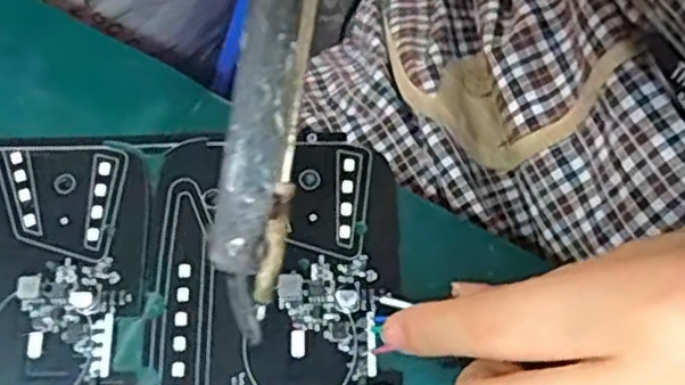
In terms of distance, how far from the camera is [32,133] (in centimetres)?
25.5

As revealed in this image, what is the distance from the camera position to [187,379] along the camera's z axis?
226 mm

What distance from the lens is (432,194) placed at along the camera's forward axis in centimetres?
35.0

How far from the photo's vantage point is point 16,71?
26.7 cm

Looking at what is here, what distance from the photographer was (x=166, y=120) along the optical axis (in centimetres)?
25.5

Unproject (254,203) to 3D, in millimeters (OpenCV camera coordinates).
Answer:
(-20, 3, 172)

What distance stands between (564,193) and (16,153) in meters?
0.21

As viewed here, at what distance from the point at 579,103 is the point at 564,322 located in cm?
16.5

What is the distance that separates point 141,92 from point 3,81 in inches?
2.00

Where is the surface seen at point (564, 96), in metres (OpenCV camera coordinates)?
(0.093, -0.040, 0.327)

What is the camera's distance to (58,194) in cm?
24.7

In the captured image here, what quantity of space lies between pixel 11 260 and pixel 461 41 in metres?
0.24

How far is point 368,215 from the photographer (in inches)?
9.59

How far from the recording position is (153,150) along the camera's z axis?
0.824 ft

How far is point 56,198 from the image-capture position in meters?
0.25

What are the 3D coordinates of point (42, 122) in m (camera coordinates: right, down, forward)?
(-0.102, -0.024, 0.258)
